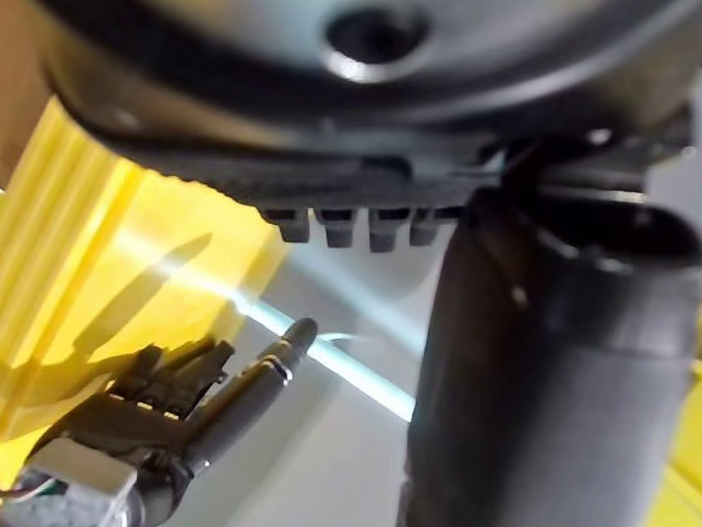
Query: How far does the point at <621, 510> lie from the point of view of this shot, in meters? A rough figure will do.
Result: 0.05 m.
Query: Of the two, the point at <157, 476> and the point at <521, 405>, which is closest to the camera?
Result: The point at <521, 405>.
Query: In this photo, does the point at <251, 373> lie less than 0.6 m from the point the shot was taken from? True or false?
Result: True.
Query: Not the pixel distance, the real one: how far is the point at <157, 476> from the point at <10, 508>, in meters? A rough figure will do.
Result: 0.07 m.
